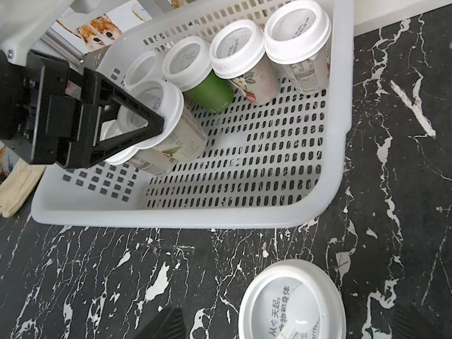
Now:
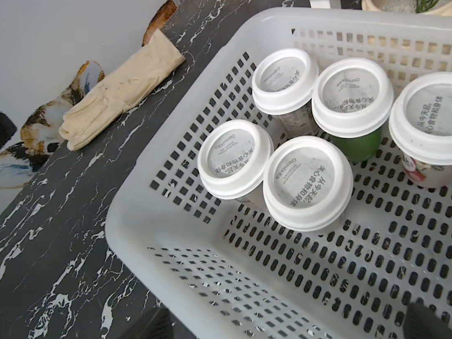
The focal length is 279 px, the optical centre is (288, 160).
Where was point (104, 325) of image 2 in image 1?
[67, 318]
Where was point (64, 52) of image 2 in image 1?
out of view
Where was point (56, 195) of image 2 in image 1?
[3, 258]
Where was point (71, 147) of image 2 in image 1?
[6, 214]
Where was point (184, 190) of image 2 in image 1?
[95, 179]
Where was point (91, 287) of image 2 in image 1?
[49, 301]
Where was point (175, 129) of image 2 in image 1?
hidden
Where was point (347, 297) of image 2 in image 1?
[229, 192]
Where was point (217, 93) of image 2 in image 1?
hidden
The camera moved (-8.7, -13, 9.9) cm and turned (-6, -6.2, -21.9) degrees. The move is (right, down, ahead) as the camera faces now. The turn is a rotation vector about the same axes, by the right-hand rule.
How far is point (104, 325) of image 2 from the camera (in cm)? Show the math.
In image 1: (67, 318)
Lens distortion: small, but non-square pixels can throw off triangulation
Depth ≈ 30.4 cm
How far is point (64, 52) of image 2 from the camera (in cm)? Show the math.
In image 1: out of view, so can't triangulate
Depth ≈ 53.3 cm
